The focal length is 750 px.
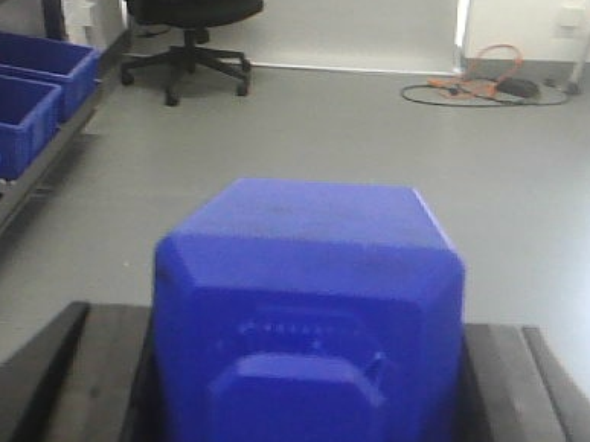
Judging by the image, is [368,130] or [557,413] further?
[368,130]

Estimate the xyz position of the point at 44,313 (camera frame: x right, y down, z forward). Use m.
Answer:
(-0.640, 0.236, 1.934)

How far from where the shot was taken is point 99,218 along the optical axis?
2.37 meters

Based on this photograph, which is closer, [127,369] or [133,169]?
[127,369]

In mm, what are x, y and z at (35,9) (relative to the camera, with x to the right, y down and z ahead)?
(-972, -792, 2814)

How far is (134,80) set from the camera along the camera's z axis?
11.672 ft

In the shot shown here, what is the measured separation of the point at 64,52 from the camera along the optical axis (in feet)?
8.55

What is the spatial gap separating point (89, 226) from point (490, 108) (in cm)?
178.5

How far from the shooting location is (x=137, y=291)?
6.624 ft

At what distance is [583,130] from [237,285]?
314.8 centimetres

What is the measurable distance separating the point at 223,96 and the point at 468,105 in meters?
1.08

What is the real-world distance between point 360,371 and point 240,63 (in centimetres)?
364.8

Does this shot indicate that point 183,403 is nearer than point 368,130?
Yes

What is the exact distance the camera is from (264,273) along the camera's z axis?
0.309ft

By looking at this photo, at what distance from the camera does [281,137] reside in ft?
9.68

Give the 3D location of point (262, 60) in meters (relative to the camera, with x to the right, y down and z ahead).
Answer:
(-0.162, -0.802, 3.737)

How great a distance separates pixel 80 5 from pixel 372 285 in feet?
11.24

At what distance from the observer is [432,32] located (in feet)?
11.71

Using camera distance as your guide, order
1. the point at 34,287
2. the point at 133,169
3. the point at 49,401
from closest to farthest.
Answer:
the point at 49,401
the point at 34,287
the point at 133,169

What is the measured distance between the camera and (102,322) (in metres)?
0.10

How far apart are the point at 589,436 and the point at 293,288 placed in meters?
0.04

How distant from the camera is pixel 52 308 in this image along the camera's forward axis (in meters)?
1.95

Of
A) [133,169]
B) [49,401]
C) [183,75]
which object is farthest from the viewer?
[183,75]
